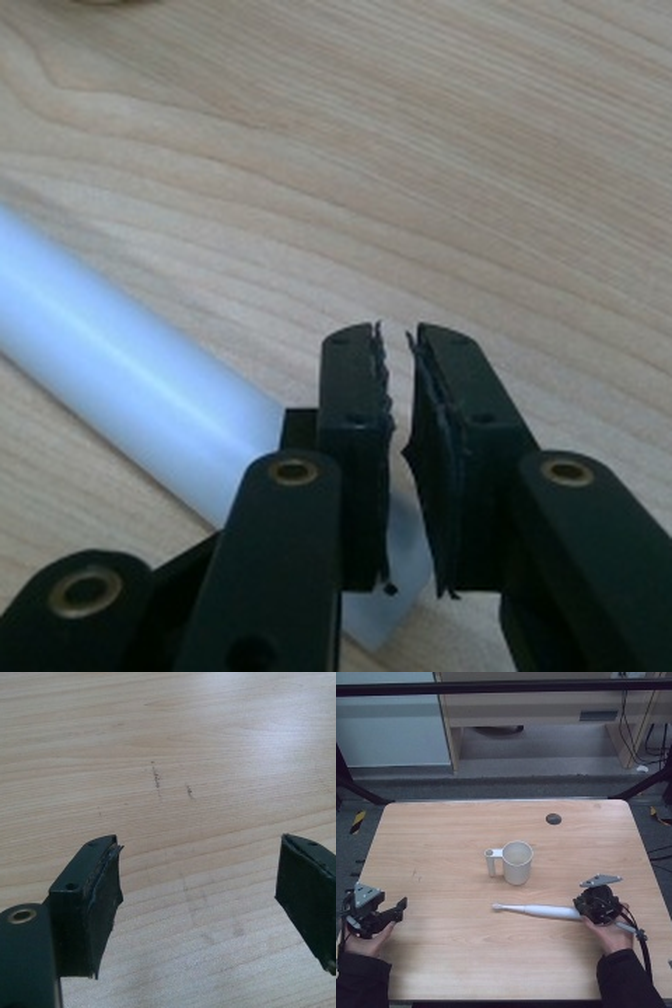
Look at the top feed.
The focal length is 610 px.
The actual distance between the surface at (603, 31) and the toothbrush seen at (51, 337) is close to 17cm.
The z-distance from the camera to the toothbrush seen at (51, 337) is 11cm.
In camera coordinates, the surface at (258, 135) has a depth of 16cm.
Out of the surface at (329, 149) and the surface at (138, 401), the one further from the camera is the surface at (329, 149).
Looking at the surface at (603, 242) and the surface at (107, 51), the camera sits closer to the surface at (603, 242).
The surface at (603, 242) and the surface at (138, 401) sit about 11cm from each other.
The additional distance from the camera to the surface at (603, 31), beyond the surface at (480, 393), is 9cm.
